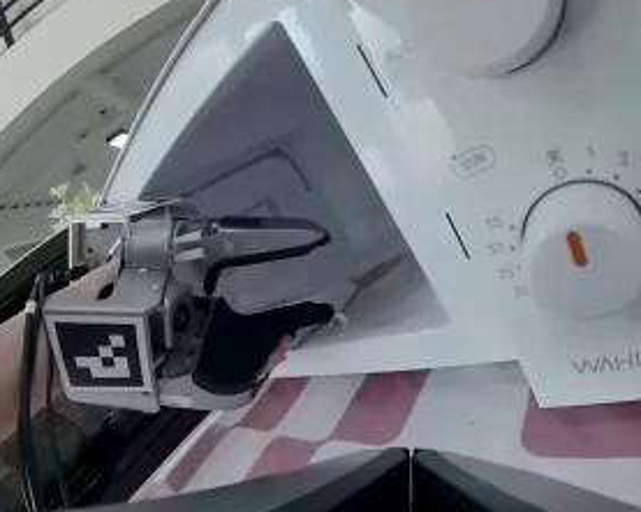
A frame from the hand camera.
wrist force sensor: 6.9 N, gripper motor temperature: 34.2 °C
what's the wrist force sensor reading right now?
the wrist force sensor reads 6.9 N.
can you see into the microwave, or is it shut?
it's open, you can see right into the inside.
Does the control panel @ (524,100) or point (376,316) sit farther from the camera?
Point (376,316).
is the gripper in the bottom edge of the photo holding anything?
no, the dark jaws at the bottom edge don't seem to be holding anything.
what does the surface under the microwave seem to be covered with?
it looks like a red and white checked cloth.
